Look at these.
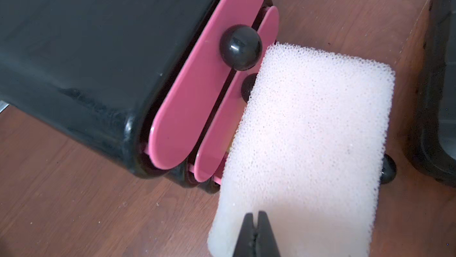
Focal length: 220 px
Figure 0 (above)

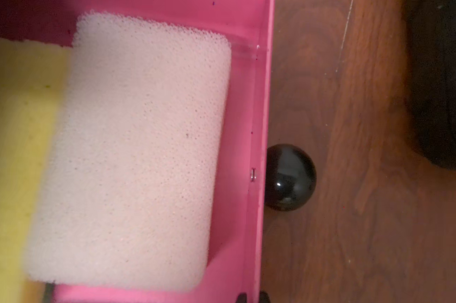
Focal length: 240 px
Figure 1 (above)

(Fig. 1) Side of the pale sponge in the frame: left.
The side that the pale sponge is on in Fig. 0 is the right.
